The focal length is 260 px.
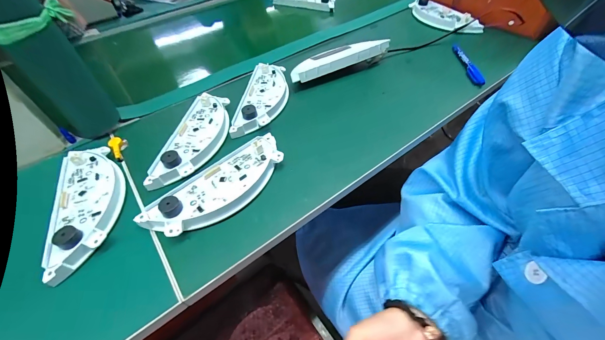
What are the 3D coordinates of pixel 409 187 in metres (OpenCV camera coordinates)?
(0.162, 0.027, 0.399)

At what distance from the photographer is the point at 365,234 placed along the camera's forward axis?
0.464 metres

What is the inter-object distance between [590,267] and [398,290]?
0.514 feet

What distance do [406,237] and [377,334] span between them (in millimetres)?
121

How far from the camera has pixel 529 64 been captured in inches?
9.62

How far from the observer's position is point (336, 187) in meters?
0.490

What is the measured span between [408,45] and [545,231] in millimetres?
415

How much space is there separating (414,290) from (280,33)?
119.4 cm

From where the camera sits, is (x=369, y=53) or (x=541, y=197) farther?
(x=369, y=53)

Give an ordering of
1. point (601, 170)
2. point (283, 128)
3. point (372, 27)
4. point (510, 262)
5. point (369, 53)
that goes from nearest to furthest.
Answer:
point (601, 170) → point (510, 262) → point (283, 128) → point (369, 53) → point (372, 27)

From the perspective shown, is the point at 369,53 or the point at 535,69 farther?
the point at 369,53

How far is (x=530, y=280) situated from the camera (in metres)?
0.238

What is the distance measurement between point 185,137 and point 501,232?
1.337 ft

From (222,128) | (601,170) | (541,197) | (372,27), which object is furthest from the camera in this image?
(372,27)

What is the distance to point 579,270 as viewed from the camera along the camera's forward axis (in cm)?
18.5

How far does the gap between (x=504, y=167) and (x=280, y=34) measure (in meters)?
1.135

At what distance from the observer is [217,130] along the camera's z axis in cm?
36.1

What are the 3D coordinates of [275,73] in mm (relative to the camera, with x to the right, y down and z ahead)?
(-46, -163, 445)

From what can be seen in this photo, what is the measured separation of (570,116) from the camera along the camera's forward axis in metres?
0.209

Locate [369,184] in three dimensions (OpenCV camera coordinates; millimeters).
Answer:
(130, 29, 509)

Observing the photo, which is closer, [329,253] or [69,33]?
[329,253]

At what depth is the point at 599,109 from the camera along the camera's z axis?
178mm

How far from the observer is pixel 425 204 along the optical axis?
14.04 inches
